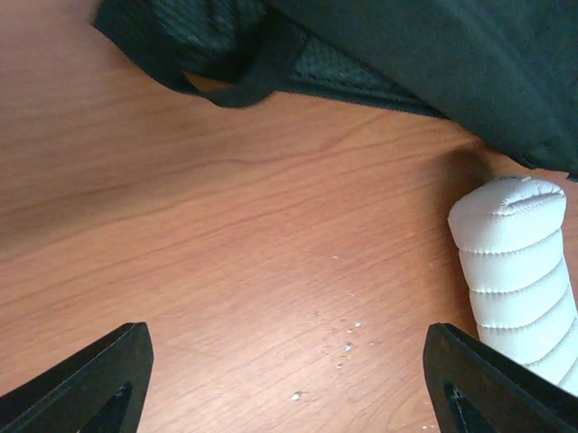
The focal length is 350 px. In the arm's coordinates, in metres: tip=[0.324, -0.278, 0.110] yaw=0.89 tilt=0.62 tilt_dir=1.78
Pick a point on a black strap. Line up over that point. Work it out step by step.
Black strap: at (129, 23)
Where the gripper would land: (211, 291)
Error right in the image ≈ -0.041 m
Error up in the image ≈ 0.116 m
Image right, in the arm's axes = (cos(yaw), sin(yaw)) = (cos(0.89), sin(0.89)) = (0.629, 0.777)
Image up, in the arm's axes = (-sin(yaw), cos(yaw)) = (-0.777, 0.629)
Move = error right * image right + error up * image up = -0.041 * (0.629, 0.777) + 0.116 * (-0.777, 0.629) = (-0.116, 0.041) m
Target = tip + move = (0.324, -0.278) + (-0.116, 0.041) = (0.208, -0.237) m
Distance to move = sqrt((-0.116)^2 + 0.041^2) = 0.123 m
Lined up before moving (within 0.02 m)? 0.123 >= 0.02, so no
